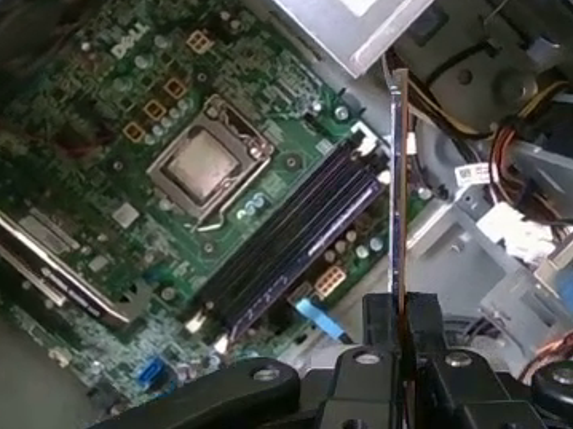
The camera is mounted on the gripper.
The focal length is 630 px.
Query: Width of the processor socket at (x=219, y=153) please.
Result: Somewhere near 67 mm.
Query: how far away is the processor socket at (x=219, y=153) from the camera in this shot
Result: Maybe 384 mm.
